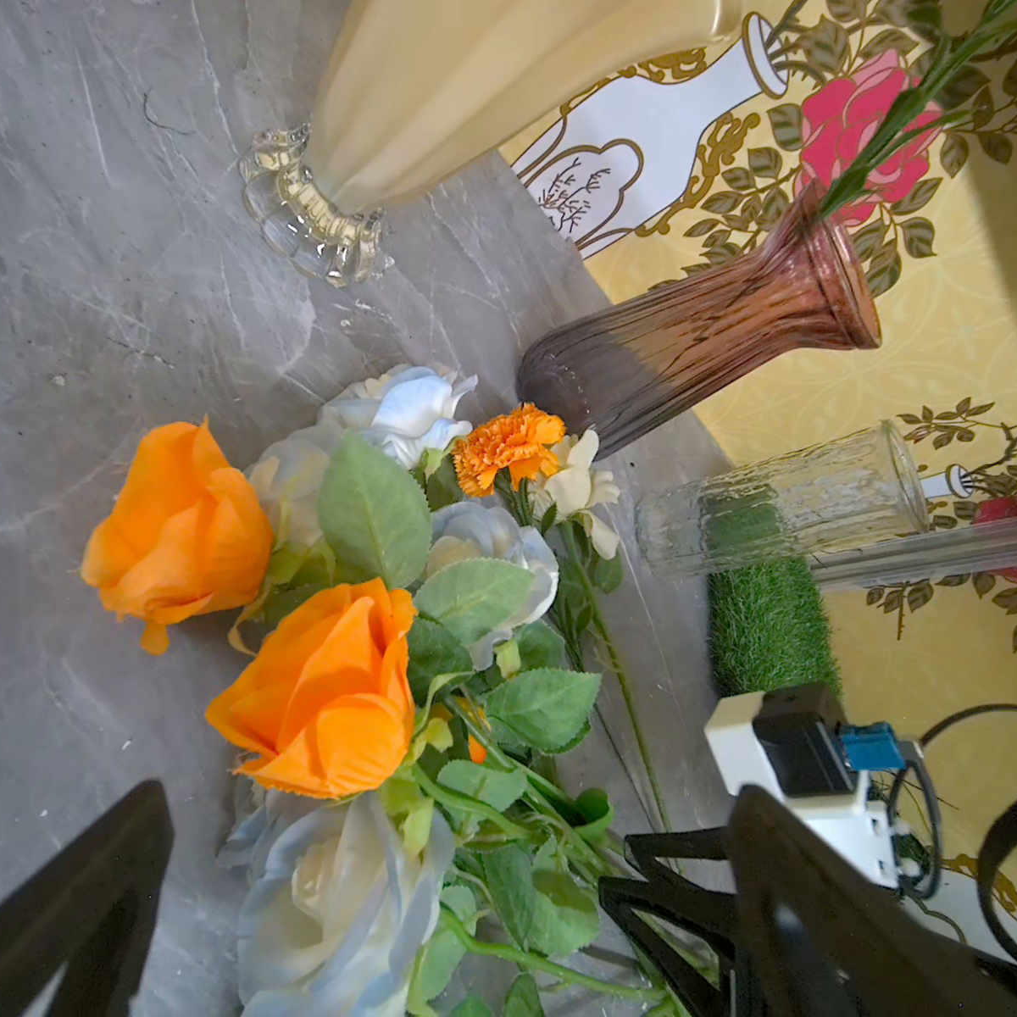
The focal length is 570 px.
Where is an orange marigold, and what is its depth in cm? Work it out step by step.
Position in the image: (507, 446)
Edge pixels: (456, 465), (565, 431)
Span in the image = sqrt((565 - 456)**2 + (465 - 431)**2) = 114 px
Actual span ~ 7.4 cm
Depth = focal length * actual span / span in the image = 570 * 7.4 / 114 = 37.0 cm
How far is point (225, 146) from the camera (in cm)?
31.9
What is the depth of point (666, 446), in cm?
61.9
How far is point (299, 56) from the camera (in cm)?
38.0
